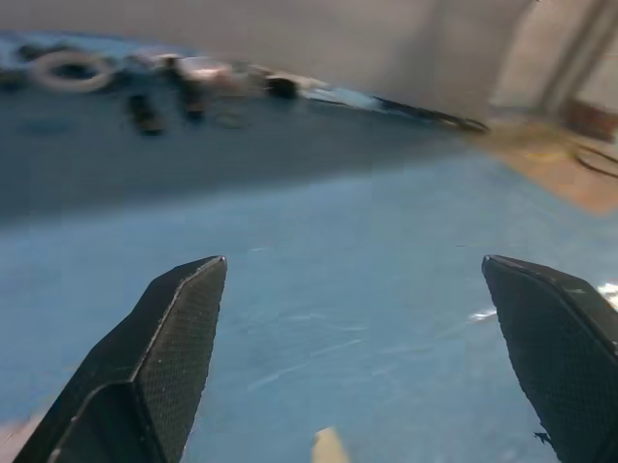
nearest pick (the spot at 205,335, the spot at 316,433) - the spot at 205,335
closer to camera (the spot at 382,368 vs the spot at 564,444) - the spot at 564,444
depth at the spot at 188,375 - 7.7 cm
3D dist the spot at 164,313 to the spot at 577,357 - 7.5 cm
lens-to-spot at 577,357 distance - 6.6 cm
